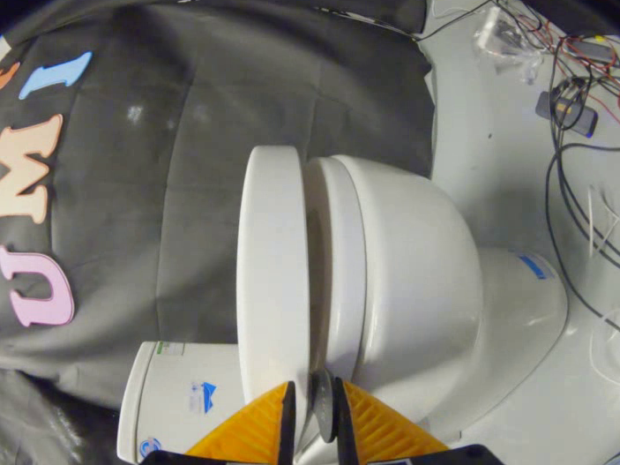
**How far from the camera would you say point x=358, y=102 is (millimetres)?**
~728 mm

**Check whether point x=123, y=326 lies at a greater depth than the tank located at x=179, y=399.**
yep

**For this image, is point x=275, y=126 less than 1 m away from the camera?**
yep

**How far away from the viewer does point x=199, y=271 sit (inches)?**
~27.6 in

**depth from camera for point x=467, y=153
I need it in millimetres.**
~595 mm

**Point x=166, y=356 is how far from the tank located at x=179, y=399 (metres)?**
~0.126 m

